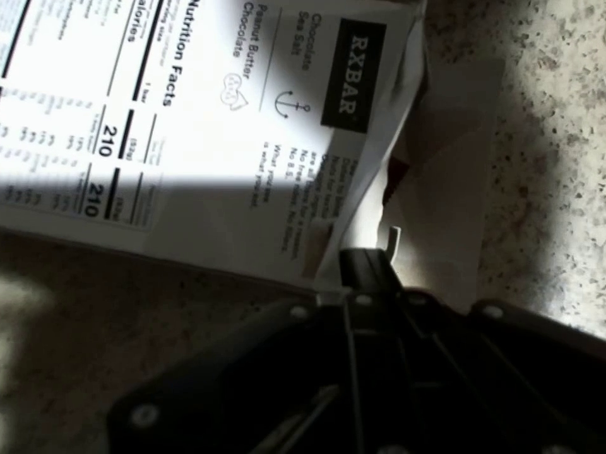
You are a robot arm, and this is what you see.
Prompt: What depth does the camera see the spot at column 393, row 162 at?
Response: Maybe 23.3 cm.

Prompt: Camera-to-speckled tabletop at column 590, row 127 range?
Response: 23.7 cm.

Prompt: Is the box at column 211, row 144 more distant from the camera than 40 cm? Return a boolean.
Response: false

Prompt: distance camera the spot at column 78, row 410
Response: 22.0 cm.

